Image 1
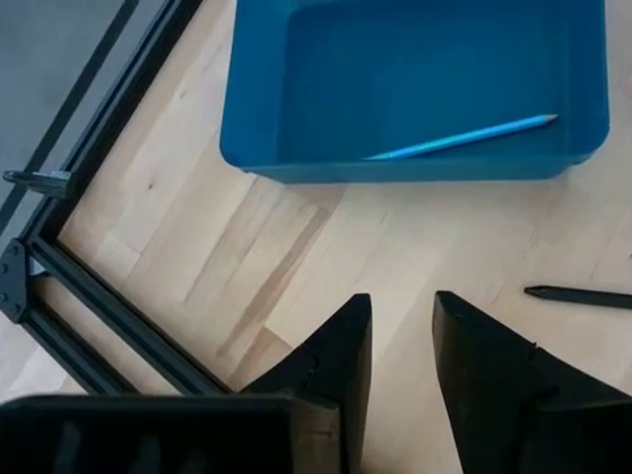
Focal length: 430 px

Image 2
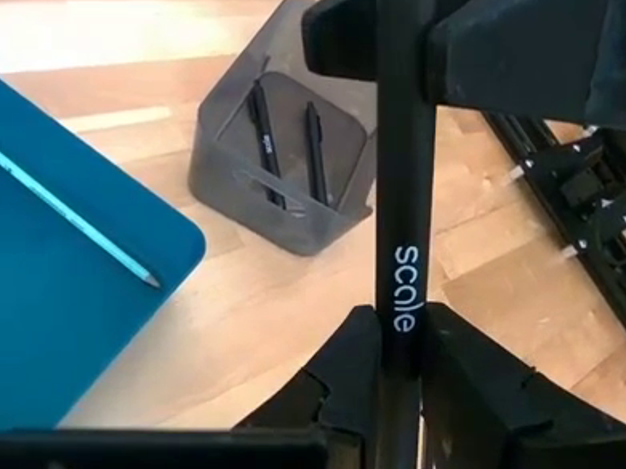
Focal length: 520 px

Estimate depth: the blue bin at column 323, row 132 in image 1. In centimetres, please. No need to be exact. 37 cm
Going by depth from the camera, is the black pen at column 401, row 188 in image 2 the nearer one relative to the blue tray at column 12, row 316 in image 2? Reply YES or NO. YES
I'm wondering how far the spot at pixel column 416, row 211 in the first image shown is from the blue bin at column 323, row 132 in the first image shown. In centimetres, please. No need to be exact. 11 cm
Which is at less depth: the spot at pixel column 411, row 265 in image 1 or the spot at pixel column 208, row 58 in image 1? the spot at pixel column 411, row 265 in image 1
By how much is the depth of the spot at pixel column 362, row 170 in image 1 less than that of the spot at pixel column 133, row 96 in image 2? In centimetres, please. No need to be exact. 13 cm
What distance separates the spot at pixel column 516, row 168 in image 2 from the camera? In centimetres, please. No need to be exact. 60 cm
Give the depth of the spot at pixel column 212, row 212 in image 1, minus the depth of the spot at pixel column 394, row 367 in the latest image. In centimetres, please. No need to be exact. 29 cm
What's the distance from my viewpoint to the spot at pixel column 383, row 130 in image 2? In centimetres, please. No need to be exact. 9 cm
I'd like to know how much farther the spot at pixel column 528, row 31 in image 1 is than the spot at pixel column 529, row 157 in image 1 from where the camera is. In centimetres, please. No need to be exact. 7 cm
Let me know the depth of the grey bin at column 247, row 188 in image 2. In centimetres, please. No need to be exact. 38 cm
